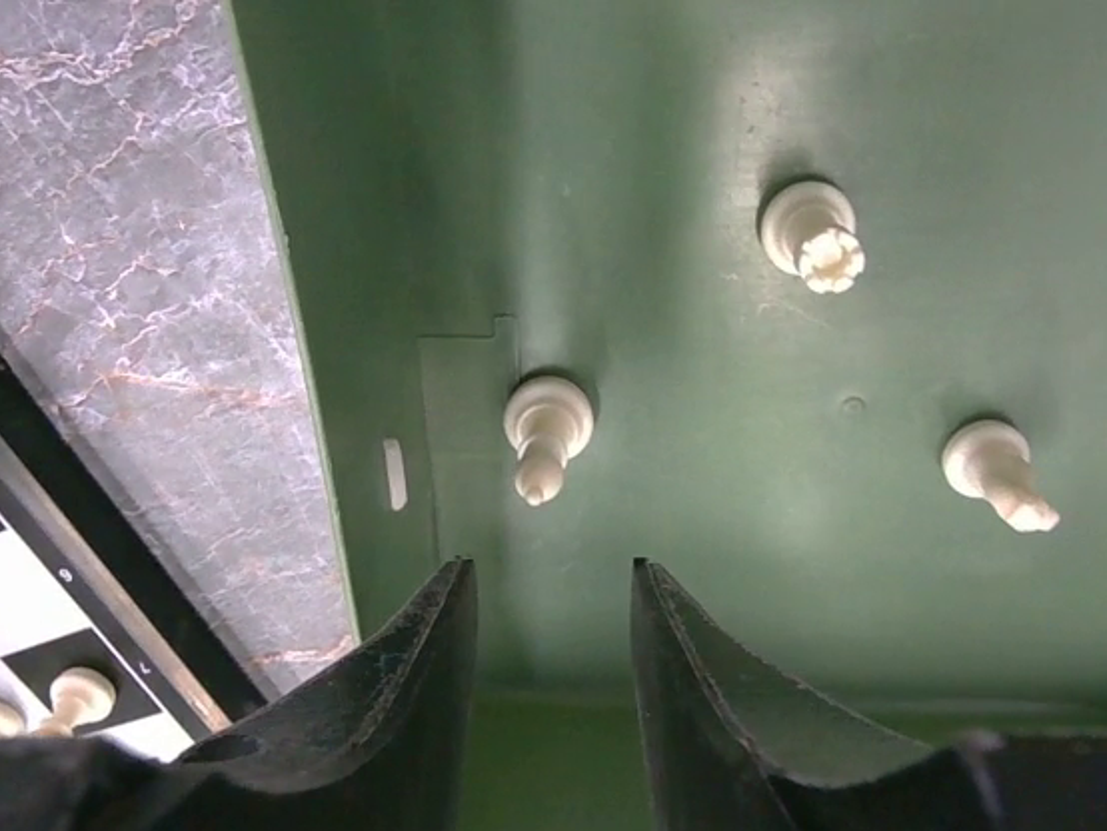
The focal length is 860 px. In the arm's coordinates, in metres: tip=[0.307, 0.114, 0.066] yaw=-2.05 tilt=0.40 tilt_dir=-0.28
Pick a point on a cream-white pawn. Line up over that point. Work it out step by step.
Cream-white pawn: pixel (82, 690)
Spot straight below the gripper: (571, 457)
Offset right in the image ≈ -0.127 m
Offset up in the image ≈ -0.065 m
Image right, in the arm's axes = (cos(yaw), sin(yaw)) = (cos(-2.05), sin(-2.05)) = (-0.461, -0.887)
Image up, in the arm's axes = (-sin(yaw), cos(yaw)) = (0.887, -0.461)
Move = offset right × image right + offset up × image up = -0.127 × (-0.461, -0.887) + (-0.065) × (0.887, -0.461) = (0.001, 0.143) m
Goal = tip + move = (0.307, 0.114) + (0.001, 0.143) = (0.308, 0.257) m
Length of the move = √(0.001² + 0.143²) = 0.143 m
Lined up already (within 0.02 m)? 0.143 ≥ 0.02, so no
